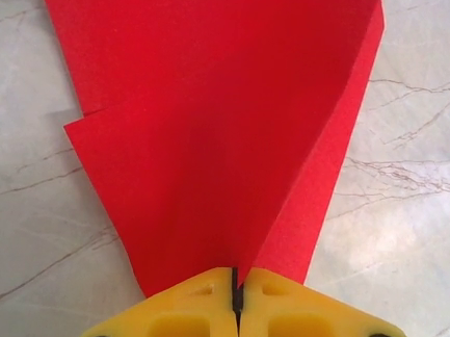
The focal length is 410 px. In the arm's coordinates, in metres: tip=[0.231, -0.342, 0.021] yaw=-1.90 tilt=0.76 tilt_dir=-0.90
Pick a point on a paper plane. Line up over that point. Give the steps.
Paper plane: pixel (220, 53)
Going straight down, the gripper lands at: (228, 288)
Error right in the image ~ -0.004 m
Error up in the image ~ 0.057 m
Image right, in the arm's axes = (cos(yaw), sin(yaw)) = (cos(-1.90), sin(-1.90)) = (-0.323, -0.946)
Image up, in the arm's axes = (-sin(yaw), cos(yaw)) = (0.946, -0.323)
Move = error right * image right + error up * image up = -0.004 * (-0.323, -0.946) + 0.057 * (0.946, -0.323) = (0.055, -0.015) m
Target = tip + move = (0.231, -0.342) + (0.055, -0.015) = (0.286, -0.357) m
Length of the move = sqrt(0.055**2 + (-0.015)**2) = 0.057 m
Lined up to begin with (within 0.02 m)? 0.057 >= 0.02, so no
